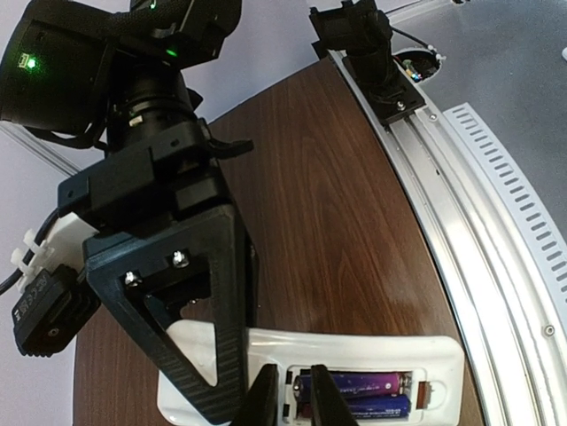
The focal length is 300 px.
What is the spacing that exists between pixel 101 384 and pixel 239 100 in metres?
0.631

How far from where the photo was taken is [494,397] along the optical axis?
180 millimetres

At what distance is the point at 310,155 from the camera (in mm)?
409

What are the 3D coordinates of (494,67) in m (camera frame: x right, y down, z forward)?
(0.289, -0.218, 0.317)

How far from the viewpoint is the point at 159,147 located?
3.72 inches

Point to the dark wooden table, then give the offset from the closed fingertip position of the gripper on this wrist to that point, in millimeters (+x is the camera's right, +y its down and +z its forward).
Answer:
[337,195], offset (54, -84, 263)

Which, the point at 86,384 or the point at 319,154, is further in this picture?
the point at 86,384

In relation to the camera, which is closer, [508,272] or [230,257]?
[230,257]

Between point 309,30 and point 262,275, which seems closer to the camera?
point 262,275

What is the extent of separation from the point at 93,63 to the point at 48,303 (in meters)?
0.115

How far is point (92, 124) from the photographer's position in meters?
0.126

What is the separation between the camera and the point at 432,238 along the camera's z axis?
10.84 inches

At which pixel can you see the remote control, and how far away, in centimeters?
(354, 348), 10.6 centimeters

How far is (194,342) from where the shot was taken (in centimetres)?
10.7

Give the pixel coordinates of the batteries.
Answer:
(362, 391)

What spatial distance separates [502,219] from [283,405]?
0.869ft

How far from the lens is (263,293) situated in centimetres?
34.2

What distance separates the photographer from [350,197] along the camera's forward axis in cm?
34.5

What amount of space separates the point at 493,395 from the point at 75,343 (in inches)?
29.88

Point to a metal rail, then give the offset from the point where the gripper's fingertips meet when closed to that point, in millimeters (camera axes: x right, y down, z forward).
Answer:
[478,204], offset (190, -71, 170)

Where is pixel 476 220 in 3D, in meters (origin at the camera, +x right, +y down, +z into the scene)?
(0.184, -0.001, 0.258)
